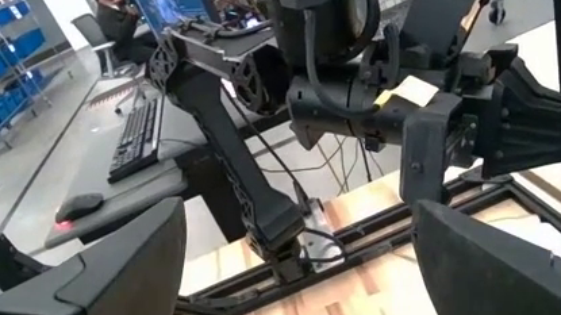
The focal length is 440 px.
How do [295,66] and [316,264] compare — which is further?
[316,264]

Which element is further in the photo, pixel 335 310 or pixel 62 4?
pixel 62 4

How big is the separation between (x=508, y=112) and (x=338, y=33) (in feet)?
0.342

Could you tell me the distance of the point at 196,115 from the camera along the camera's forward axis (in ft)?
1.915

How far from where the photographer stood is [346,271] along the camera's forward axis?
71.0cm

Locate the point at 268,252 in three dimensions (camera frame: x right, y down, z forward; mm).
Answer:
(-19, 142, 665)

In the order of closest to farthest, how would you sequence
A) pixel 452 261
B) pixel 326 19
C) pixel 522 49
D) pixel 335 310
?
1. pixel 452 261
2. pixel 326 19
3. pixel 335 310
4. pixel 522 49

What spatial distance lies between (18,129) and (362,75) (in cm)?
629.9

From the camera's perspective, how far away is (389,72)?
9.92 inches

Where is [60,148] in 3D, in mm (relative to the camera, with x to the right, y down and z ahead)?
(-2262, -98, 4382)

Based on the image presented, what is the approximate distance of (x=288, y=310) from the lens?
684 millimetres

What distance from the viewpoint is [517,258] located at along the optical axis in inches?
2.97

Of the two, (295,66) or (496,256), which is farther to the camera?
(295,66)

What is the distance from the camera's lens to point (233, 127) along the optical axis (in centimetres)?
59.8

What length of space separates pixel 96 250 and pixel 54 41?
5948 millimetres

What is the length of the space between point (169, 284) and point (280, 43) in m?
0.228

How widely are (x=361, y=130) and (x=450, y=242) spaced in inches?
7.83

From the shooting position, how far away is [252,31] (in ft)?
1.163

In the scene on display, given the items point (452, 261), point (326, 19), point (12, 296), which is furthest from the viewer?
point (326, 19)

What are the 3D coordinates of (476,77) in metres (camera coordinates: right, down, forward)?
(0.106, -0.043, 0.241)

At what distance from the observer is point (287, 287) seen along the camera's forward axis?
0.707 meters

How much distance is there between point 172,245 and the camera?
0.299 ft

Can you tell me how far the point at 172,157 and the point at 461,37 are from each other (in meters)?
0.770
